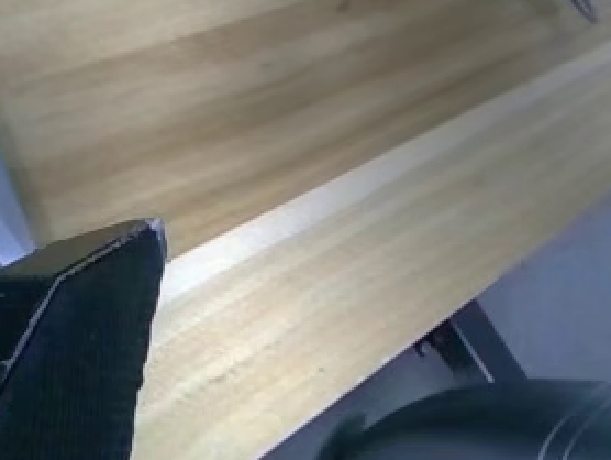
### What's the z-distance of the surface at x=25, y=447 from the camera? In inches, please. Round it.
3

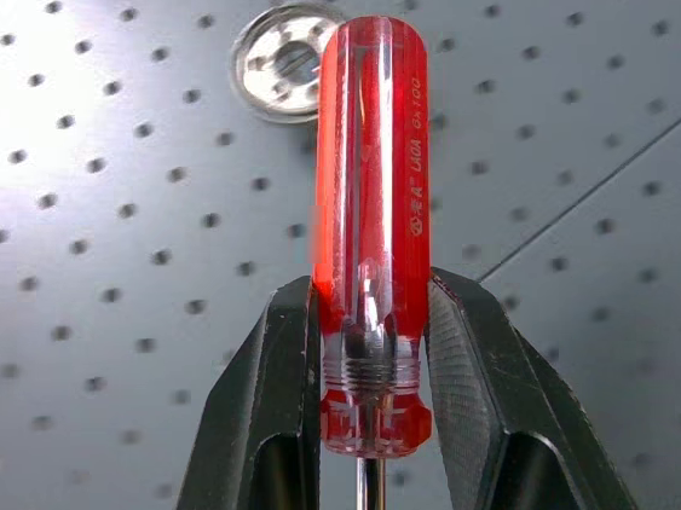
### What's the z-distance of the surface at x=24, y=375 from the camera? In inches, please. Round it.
8

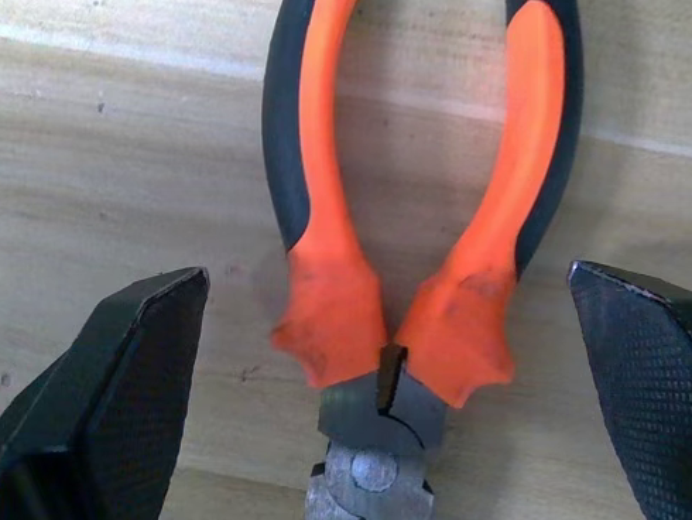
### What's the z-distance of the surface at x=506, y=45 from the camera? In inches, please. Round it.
5

